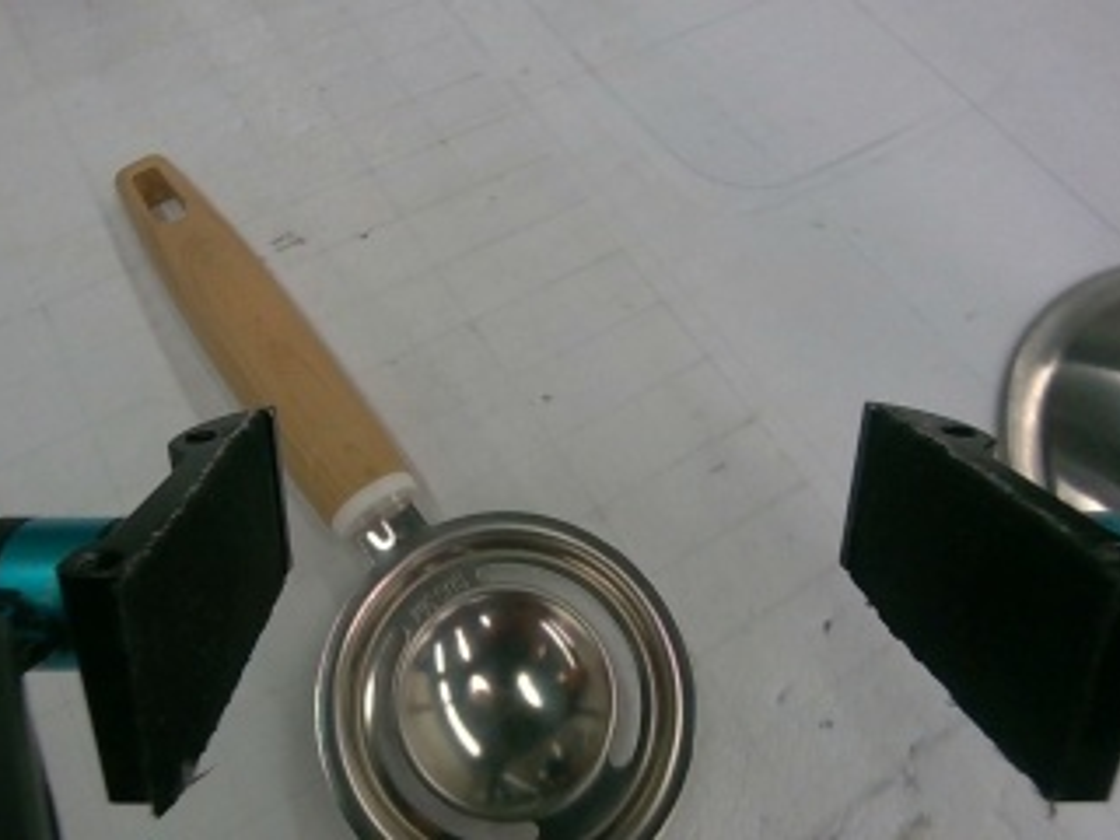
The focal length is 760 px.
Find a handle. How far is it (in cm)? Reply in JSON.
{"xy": [260, 351], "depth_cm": 17.1}
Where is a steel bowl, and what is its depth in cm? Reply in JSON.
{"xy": [505, 684], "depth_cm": 15.0}
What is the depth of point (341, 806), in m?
0.141
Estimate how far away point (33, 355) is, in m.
0.191
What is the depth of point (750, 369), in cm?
19.5
